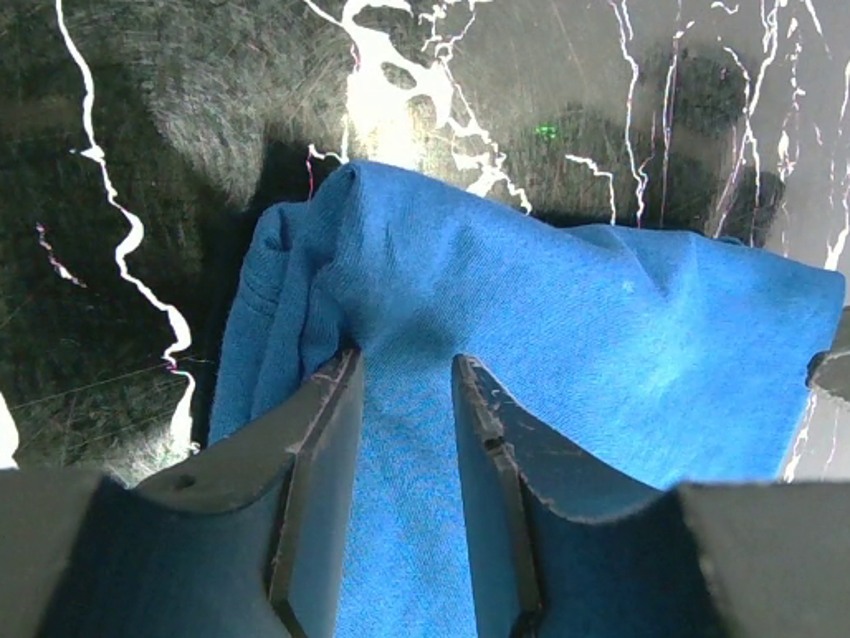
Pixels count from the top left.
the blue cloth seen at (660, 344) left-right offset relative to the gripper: 2.9in right
